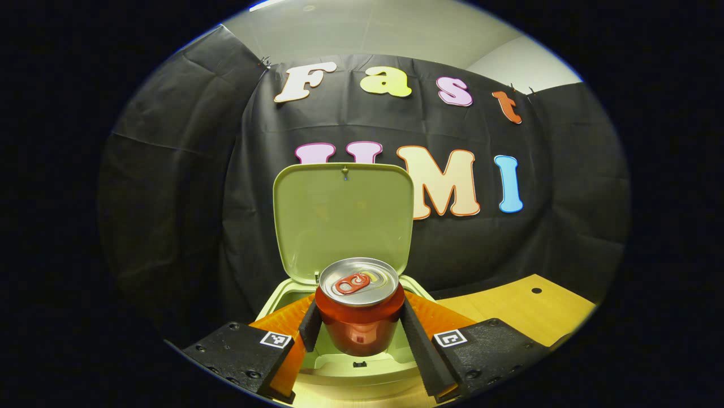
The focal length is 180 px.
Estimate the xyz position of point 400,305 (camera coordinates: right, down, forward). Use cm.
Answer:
(2.6, 7.8, 10.2)

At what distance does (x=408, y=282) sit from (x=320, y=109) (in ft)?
2.276

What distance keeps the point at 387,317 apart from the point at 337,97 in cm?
76.4

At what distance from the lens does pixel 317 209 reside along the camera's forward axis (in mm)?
205

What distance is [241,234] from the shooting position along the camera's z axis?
0.598m

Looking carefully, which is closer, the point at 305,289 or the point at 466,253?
the point at 305,289

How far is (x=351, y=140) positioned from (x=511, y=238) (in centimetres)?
83.2

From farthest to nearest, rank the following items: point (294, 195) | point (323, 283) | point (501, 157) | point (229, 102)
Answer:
point (501, 157)
point (229, 102)
point (294, 195)
point (323, 283)

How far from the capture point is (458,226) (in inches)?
23.94

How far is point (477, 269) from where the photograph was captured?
2.010 ft

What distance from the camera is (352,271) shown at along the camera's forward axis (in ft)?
0.375

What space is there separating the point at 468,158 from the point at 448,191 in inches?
7.16

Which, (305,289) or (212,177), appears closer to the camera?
(305,289)

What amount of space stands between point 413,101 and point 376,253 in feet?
2.309

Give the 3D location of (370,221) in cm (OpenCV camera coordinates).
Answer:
(1.1, 2.3, 22.4)

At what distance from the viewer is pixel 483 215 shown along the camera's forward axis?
1.974 feet

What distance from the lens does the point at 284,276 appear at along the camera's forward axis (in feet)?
2.032

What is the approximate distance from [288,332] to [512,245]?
0.909 meters

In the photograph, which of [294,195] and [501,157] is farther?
[501,157]

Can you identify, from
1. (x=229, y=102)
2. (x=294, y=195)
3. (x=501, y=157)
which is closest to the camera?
(x=294, y=195)

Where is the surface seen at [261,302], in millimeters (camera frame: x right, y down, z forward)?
(-461, 503, 610)

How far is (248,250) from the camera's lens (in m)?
0.604

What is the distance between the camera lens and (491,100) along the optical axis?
56.6cm
